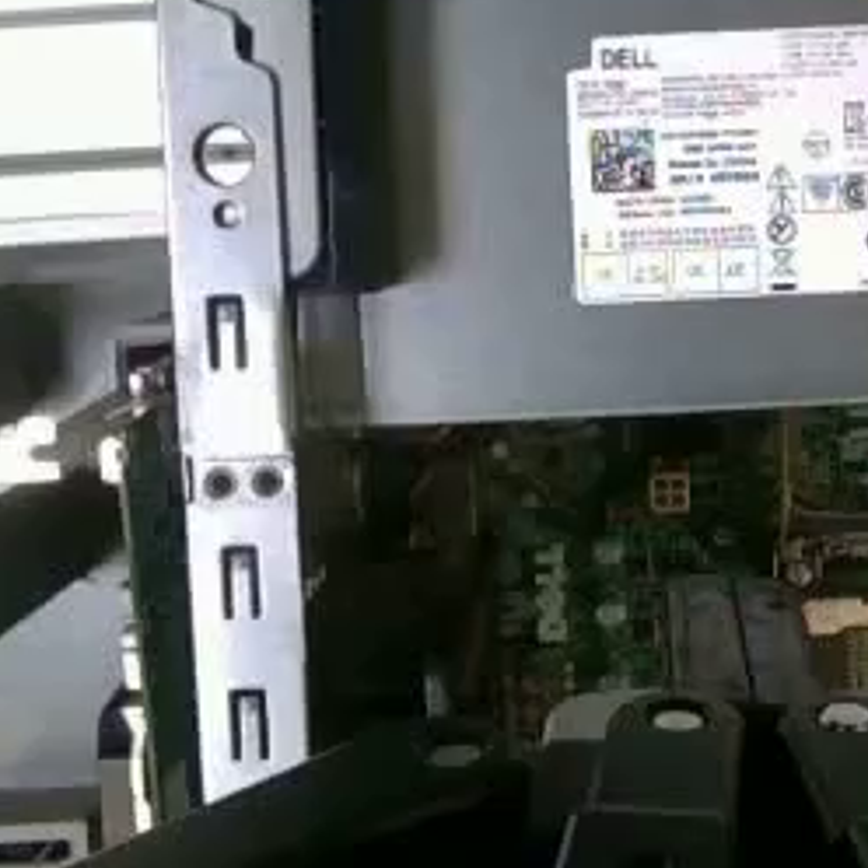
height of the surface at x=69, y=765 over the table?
It's 0.0 cm up.
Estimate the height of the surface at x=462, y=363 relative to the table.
It's 15.0 cm up.
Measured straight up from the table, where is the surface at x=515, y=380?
Its height is 14.9 cm.
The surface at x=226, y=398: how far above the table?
It's 16.5 cm up.
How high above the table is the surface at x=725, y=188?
Its height is 14.9 cm.
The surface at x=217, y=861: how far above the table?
Its height is 27.9 cm.
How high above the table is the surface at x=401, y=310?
It's 15.0 cm up.
